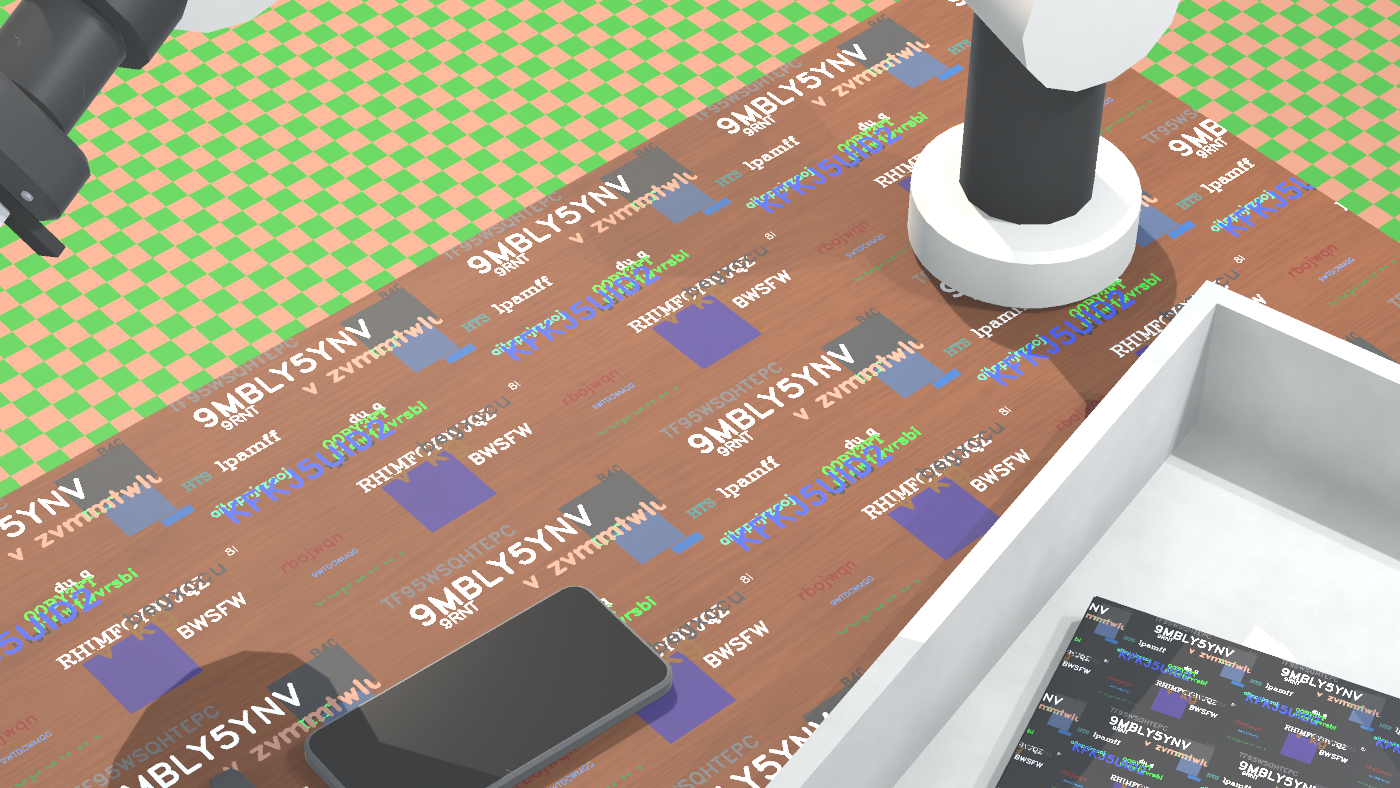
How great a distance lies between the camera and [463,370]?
5.011 ft

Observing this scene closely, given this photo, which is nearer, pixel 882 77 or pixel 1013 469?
pixel 1013 469

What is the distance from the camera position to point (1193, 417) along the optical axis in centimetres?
149.7

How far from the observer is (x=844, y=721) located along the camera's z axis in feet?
4.21

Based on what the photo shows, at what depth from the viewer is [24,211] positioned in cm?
132.6

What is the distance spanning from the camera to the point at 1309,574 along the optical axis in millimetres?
1440

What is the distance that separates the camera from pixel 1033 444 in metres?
1.50

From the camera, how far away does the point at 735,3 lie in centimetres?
271.6

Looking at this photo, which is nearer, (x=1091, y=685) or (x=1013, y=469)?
(x=1091, y=685)

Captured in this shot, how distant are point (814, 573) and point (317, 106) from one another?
126.1 cm

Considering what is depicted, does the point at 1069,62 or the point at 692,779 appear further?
the point at 1069,62

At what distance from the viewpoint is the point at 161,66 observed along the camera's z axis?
2.65m

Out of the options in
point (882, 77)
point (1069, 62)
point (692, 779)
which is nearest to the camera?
point (692, 779)

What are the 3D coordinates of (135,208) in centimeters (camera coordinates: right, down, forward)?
(-42.1, -13.8, 252.8)

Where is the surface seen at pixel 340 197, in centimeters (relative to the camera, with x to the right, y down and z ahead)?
(-26.9, -14.7, 254.0)

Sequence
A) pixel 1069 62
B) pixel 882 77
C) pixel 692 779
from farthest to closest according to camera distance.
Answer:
pixel 882 77 > pixel 1069 62 > pixel 692 779

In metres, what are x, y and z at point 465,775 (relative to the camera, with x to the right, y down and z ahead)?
(-0.093, 0.152, 1.349)

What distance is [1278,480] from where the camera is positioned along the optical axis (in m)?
1.48

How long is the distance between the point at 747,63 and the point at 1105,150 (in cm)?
109.3

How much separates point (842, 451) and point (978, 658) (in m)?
0.15

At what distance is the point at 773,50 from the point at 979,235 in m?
1.15

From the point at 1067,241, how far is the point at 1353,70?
1189 mm

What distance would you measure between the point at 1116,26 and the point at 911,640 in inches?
12.27
